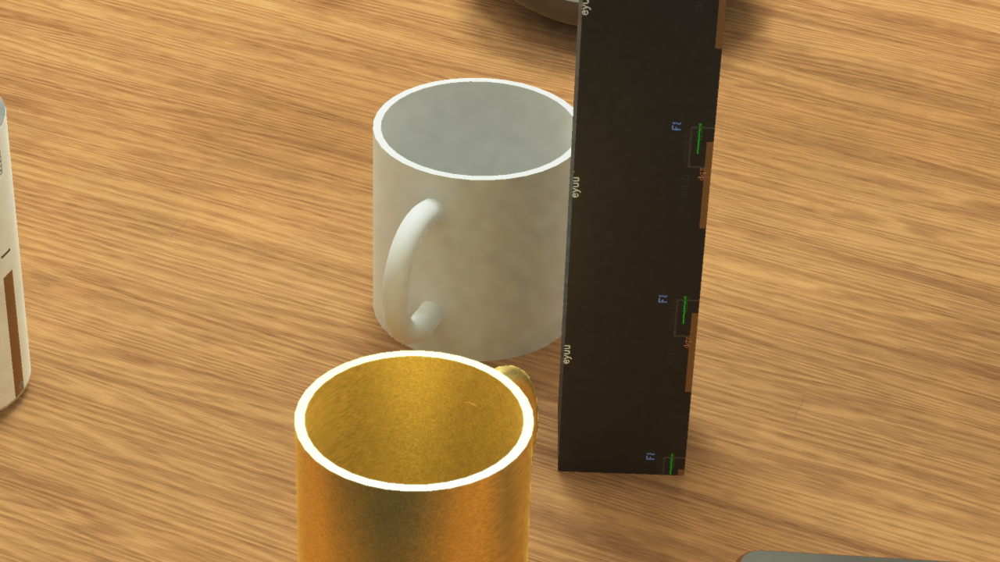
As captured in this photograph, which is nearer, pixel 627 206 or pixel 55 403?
pixel 627 206

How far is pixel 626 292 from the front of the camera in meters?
0.815

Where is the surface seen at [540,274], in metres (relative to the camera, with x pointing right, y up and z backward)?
(0.016, 0.003, -0.906)

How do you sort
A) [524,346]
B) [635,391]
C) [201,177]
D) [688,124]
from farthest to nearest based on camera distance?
1. [201,177]
2. [524,346]
3. [635,391]
4. [688,124]

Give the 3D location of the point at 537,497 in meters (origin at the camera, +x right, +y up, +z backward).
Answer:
(0.014, -0.079, -0.845)

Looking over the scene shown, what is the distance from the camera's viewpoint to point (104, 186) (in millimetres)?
1023

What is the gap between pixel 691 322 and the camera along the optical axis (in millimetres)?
821

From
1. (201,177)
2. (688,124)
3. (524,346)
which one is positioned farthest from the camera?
(201,177)

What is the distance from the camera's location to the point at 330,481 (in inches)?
27.53

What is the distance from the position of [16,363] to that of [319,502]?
0.695 feet

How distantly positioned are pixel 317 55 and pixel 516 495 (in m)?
0.466

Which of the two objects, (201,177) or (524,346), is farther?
(201,177)

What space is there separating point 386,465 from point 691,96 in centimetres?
15.9

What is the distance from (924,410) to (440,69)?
1.103ft

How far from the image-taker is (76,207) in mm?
1008

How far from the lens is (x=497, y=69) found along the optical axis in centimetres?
112.9

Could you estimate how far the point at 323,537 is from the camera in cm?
71.4

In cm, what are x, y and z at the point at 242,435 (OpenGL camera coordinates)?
(-9.7, -5.8, -87.2)

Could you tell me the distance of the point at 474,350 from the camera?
0.915 meters

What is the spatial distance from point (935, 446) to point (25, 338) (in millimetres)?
346

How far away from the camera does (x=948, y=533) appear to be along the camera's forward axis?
32.84 inches

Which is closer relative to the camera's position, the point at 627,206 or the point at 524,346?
the point at 627,206

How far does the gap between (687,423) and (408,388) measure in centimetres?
13.3
